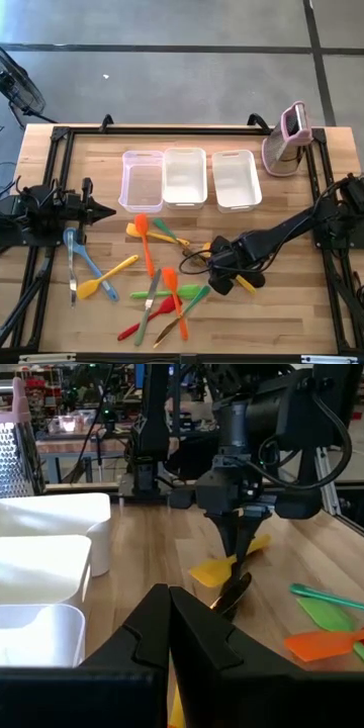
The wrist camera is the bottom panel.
Is the yellow blade at (219, 570) left or right of the robot hand? Tell me briefly.
I'd say right.
Is the yellow blade at (219, 570) beyond where the jaws end up after a 0.6 m advance along their pointing direction? Return a boolean.
false
